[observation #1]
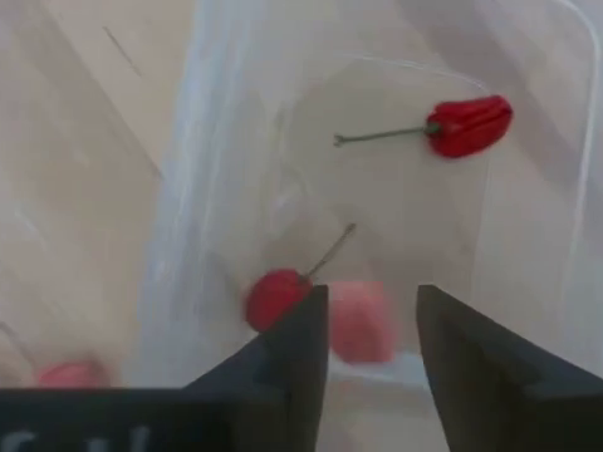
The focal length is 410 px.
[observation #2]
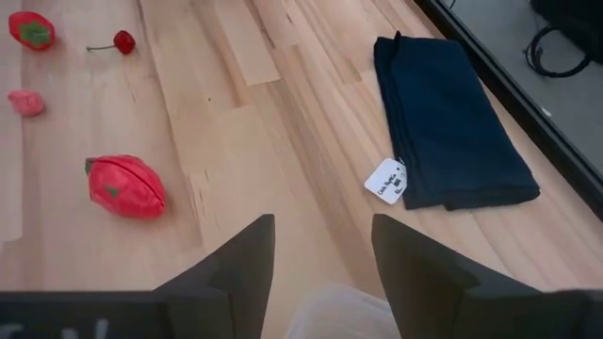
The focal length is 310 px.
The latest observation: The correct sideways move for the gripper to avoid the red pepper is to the right.
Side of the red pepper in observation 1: right.
